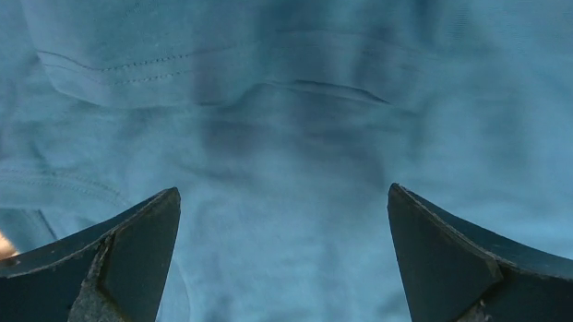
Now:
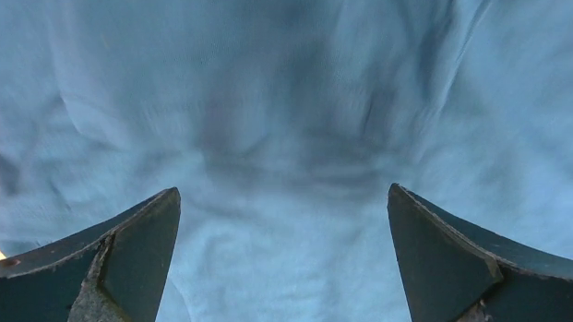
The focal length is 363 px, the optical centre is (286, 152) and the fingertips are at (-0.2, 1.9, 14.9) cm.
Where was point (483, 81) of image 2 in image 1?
[488, 15]
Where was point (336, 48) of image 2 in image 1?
out of view
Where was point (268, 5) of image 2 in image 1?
out of view
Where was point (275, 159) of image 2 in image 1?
[265, 112]
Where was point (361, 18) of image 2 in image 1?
out of view
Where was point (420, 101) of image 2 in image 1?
[419, 42]
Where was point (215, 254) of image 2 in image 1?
[208, 219]
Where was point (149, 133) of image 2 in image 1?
[131, 89]
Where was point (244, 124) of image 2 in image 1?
[230, 76]
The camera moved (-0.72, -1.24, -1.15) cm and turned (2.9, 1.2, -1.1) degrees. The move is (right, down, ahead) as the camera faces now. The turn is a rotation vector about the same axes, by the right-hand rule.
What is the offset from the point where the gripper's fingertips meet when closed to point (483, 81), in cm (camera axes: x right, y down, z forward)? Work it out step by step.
Same point in image 1: (488, 15)
Lens distortion: small
Corrected for the turn = (488, 15) rotated by (-2.9, -1.2, 1.1) degrees = (477, 41)
Parallax in y = 41 − 81 = -40 px
Pixels from centre = 41 − 152 = -111 px
Depth = (focal length × move down − pixels from centre × move ahead) ÷ parallax = (363 × (-1.24) − (-111) × (-1.15)) ÷ (-40) = (-450.12 − 127.65) ÷ (-40) = -577.77 ÷ (-40) = 14.4 cm
Right of the camera = (x − centre x) × depth ÷ focal length = (483 − 286) × 14.4 ÷ 363 = 7.8 cm
Down from the camera = (y − centre y) × depth ÷ focal length = (81 − 152) × 14.4 ÷ 363 = -2.8 cm
From the fingertips = (right, down, depth) − fingertips = (7.8, -2.8, 14.4) − (-0.2, 1.9, 14.9) = (8.0, -4.7, -0.5) cm
Between the fingers? no
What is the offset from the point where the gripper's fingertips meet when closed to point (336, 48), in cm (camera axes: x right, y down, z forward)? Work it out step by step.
Same point in image 1: out of view, so can't triangulate
Depth ≈ 14.6 cm
Right of the camera = (x − centre x) × depth ÷ focal length = (336 − 286) × 14.6 ÷ 363 = 2.0 cm
Down from the camera = (y − centre y) × depth ÷ focal length = (48 − 152) × 14.6 ÷ 363 = -4.2 cm
From the fingertips = (right, down, depth) − fingertips = (2.0, -4.2, 14.6) − (-0.2, 1.9, 14.9) = (2.2, -6.1, -0.3) cm
Between the fingers? no
